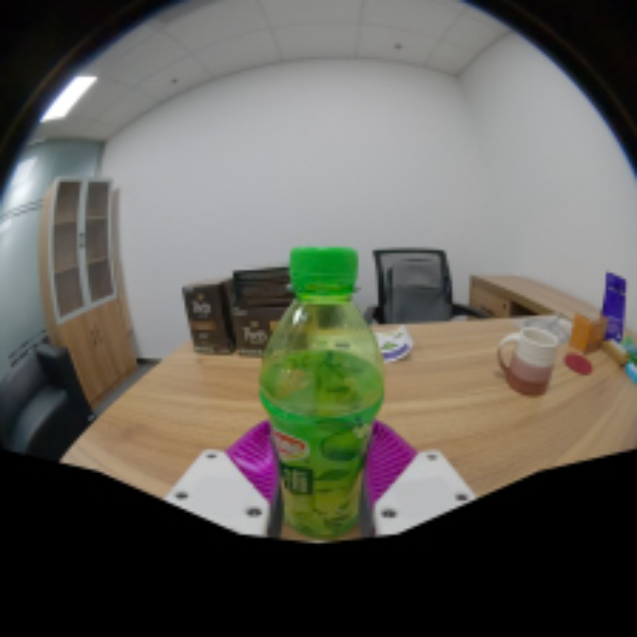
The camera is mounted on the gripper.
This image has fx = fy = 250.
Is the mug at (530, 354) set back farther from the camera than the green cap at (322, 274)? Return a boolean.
true
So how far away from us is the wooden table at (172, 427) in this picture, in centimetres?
26.1 centimetres
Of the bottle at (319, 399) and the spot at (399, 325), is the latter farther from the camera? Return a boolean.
true
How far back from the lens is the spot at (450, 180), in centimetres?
135.3 centimetres
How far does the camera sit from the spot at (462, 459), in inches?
7.4 inches
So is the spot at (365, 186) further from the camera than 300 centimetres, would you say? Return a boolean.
false
